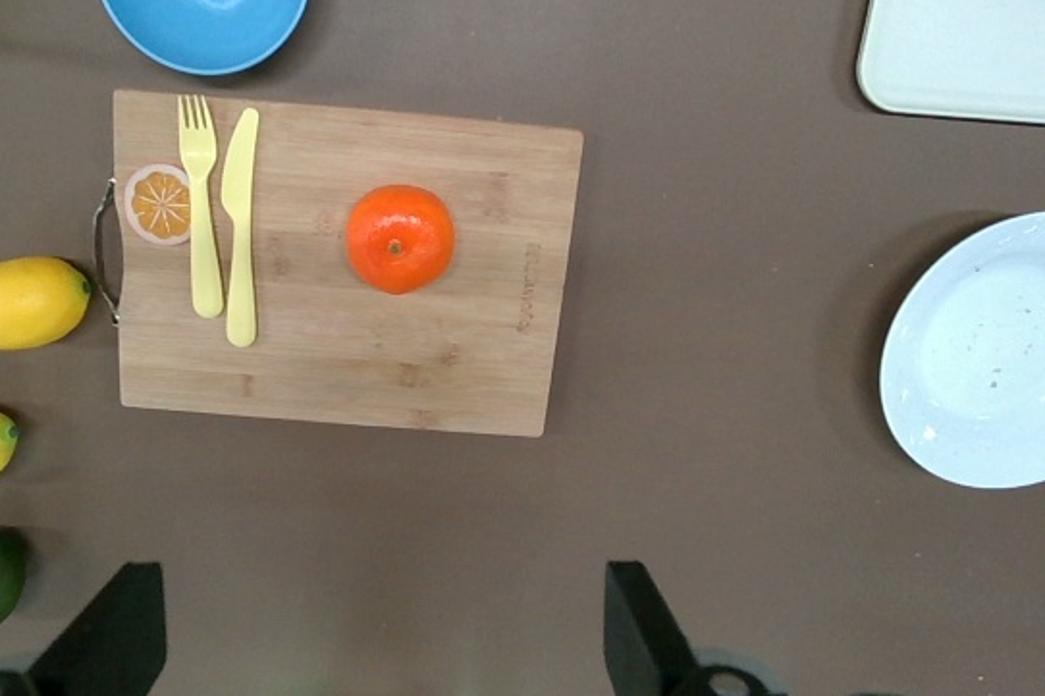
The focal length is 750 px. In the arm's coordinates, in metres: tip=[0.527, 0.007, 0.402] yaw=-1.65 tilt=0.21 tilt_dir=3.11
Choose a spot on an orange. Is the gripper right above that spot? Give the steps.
Orange: pixel (400, 228)
Spot straight below the gripper: (412, 238)
Gap right in the picture: about -0.008 m
Gap up in the picture: about 0.006 m
Picture right, in the arm's axes = (cos(yaw), sin(yaw)) = (cos(-1.65), sin(-1.65)) = (-0.079, -0.997)
Picture up, in the arm's axes = (-sin(yaw), cos(yaw)) = (0.997, -0.079)
Move = gap right * picture right + gap up * picture up = -0.008 * (-0.079, -0.997) + 0.006 * (0.997, -0.079) = (0.007, 0.008) m
Goal = tip + move = (0.527, 0.007) + (0.007, 0.008) = (0.534, 0.015) m
Distance to move = sqrt(0.007^2 + 0.008^2) = 0.011 m
Lined up (within 0.02 m)? 0.011 < 0.02, so yes
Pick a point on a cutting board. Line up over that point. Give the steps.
Cutting board: pixel (452, 355)
Spot straight below the gripper: (412, 238)
Gap right in the picture: about 0.026 m
Gap up in the picture: about -0.104 m
Picture right, in the arm's axes = (cos(yaw), sin(yaw)) = (cos(-1.65), sin(-1.65)) = (-0.079, -0.997)
Picture up, in the arm's axes = (-sin(yaw), cos(yaw)) = (0.997, -0.079)
Move = gap right * picture right + gap up * picture up = 0.026 * (-0.079, -0.997) + (-0.104) * (0.997, -0.079) = (-0.106, -0.018) m
Goal = tip + move = (0.527, 0.007) + (-0.106, -0.018) = (0.421, -0.011) m
Distance to move = sqrt((-0.106)^2 + (-0.018)^2) = 0.108 m
Already lined up (within 0.02 m)? 0.108 >= 0.02, so no
